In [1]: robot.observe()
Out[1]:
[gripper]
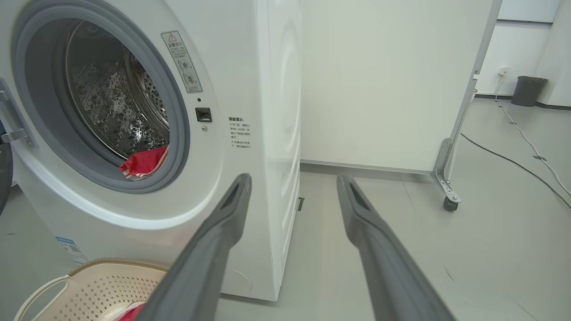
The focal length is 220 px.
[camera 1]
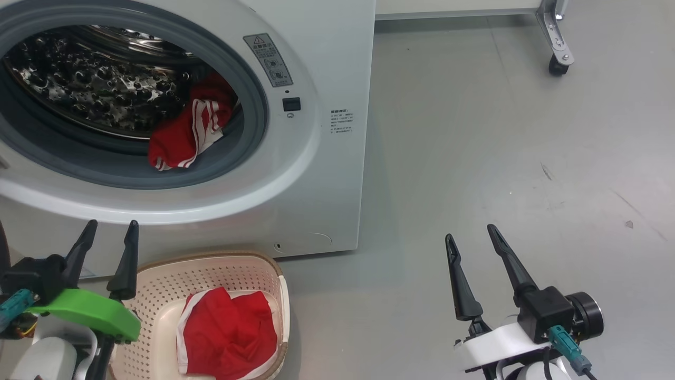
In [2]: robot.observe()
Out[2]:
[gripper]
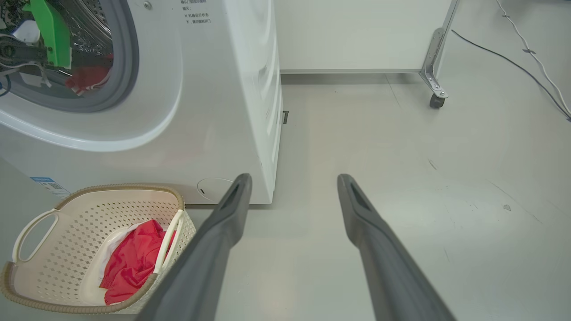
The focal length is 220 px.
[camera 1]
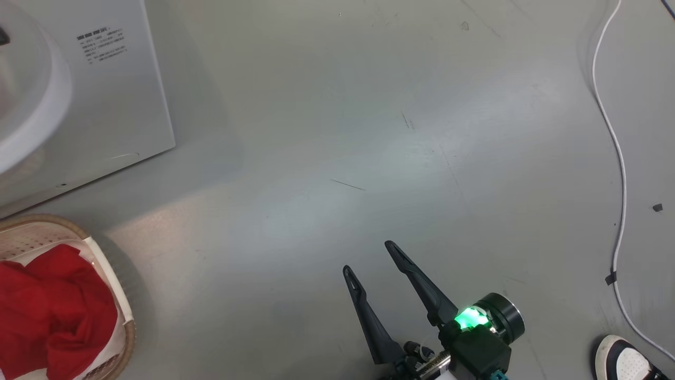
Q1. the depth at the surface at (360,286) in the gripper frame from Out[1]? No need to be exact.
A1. 560 mm

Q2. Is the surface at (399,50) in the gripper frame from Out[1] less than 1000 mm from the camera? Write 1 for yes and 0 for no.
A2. 1

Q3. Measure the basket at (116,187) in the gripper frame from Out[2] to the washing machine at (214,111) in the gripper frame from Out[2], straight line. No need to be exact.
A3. 305 mm

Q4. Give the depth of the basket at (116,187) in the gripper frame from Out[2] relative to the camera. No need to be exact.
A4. 447 mm

